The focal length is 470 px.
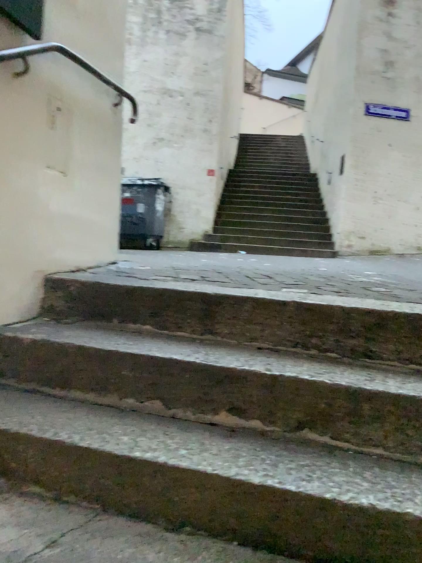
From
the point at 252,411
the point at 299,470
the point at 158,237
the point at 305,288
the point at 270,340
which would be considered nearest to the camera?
the point at 299,470

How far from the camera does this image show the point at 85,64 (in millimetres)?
2129

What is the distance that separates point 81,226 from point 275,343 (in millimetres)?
1151

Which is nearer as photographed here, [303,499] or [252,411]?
[303,499]

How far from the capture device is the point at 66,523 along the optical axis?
106cm

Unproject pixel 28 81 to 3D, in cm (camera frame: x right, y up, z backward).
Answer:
(-68, 73, -176)

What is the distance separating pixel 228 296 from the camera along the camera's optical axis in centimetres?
161

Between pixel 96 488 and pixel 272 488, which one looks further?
pixel 96 488

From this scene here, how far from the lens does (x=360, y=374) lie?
1323 millimetres

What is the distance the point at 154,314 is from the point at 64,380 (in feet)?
1.27

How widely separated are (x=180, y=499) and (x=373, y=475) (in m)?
0.46

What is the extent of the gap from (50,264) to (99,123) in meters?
0.84

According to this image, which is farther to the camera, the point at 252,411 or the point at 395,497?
the point at 252,411

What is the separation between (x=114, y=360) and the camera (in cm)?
141

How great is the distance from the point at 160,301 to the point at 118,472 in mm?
670

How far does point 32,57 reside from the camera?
1.80 metres

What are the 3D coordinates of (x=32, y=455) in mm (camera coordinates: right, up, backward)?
(-440, -447, -1160)

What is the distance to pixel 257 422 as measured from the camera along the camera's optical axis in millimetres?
1292

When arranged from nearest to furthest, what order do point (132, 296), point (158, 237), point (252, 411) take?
point (252, 411) < point (132, 296) < point (158, 237)

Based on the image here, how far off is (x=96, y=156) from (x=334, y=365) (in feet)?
5.27

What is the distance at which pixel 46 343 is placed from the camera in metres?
1.47

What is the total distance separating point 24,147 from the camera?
1.73 metres

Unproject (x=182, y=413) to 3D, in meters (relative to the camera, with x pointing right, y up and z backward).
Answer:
(-0.08, -0.40, -1.35)
